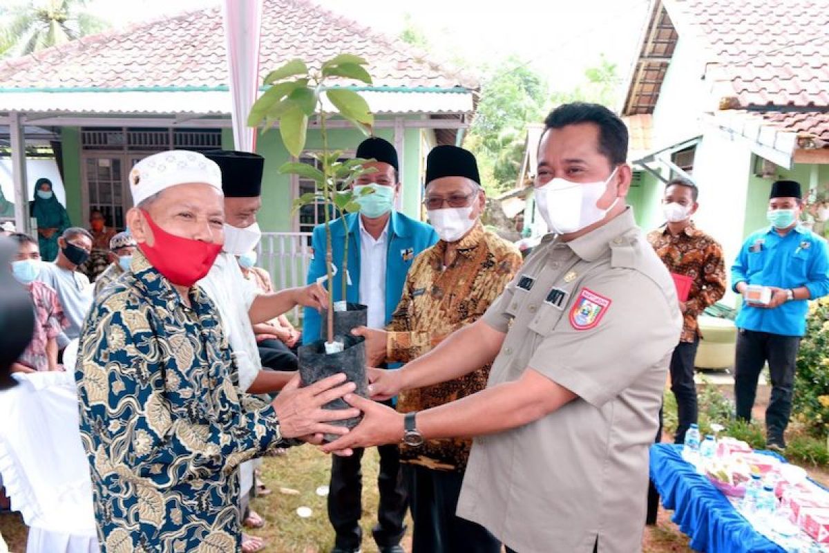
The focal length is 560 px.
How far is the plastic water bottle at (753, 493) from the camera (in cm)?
278.5
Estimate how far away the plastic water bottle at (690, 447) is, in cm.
344.1
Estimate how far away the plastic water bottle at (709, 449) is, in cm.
330.9
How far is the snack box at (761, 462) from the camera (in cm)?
317.0
